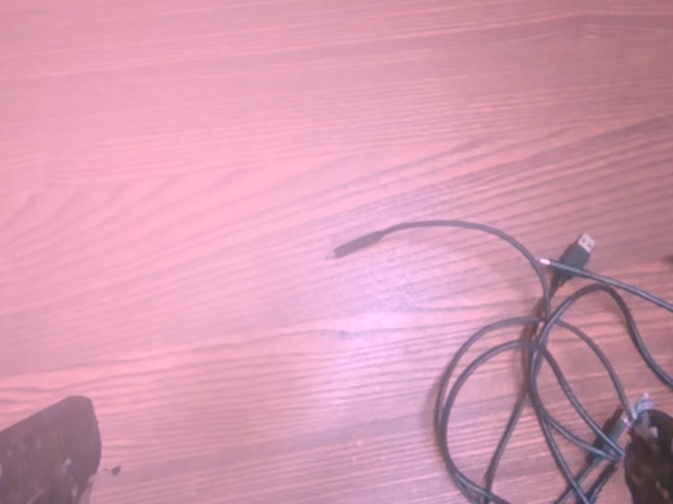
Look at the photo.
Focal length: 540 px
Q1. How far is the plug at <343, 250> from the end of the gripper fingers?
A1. 29.9 centimetres.

